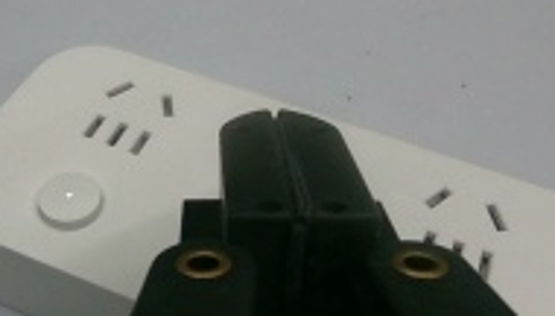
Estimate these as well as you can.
Tell me if the point at [276, 57] is nearer to the camera than 440 millimeters. Return JSON. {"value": true}
what is distance of the point at [264, 33] to the camera
(Unit: mm) Return JSON. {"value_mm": 237}
how far away is the point at [261, 153] from the point at [538, 162]
(Unit: mm) Return JSON. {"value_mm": 139}
Can you tell me which is farther away, the point at [170, 4] or the point at [261, 153]? Return JSON. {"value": "point at [170, 4]"}
What depth does the camera see the point at [538, 103] at (mm)? Return JSON. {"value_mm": 226}
Distance of the point at [369, 39] from the lens (mm)? Return JSON. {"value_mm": 240}
Give me the range from the camera to the point at [538, 162]. (Unit: mm) Return JSON. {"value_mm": 208}
how far away is the point at [369, 39] from the point at [276, 57]
(Unit: mm) Return JSON. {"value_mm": 37}
